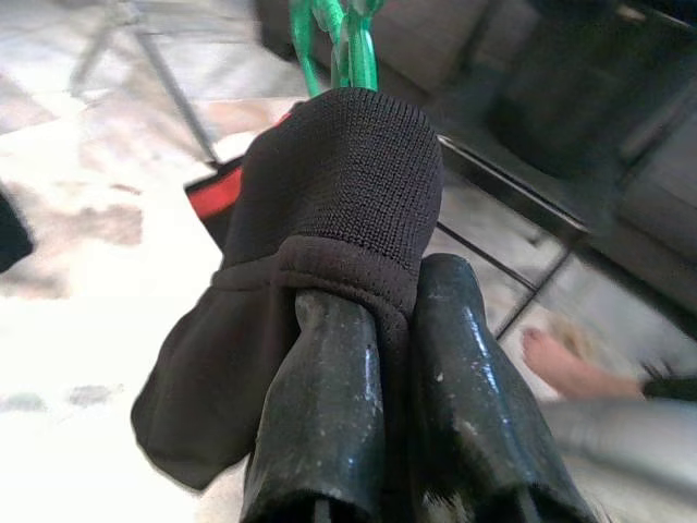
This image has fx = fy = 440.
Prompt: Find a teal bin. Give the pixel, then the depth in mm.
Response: No teal bin in view, so I can't say.

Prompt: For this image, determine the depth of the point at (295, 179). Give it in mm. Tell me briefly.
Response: 100 millimeters, roughly.

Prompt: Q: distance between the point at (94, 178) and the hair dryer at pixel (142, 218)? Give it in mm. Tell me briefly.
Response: I don't see the hair dryer anywhere in the frame.

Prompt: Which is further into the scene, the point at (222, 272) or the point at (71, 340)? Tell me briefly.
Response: I'd go with the point at (71, 340).

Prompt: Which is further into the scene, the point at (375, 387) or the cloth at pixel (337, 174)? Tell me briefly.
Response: It's the cloth at pixel (337, 174).

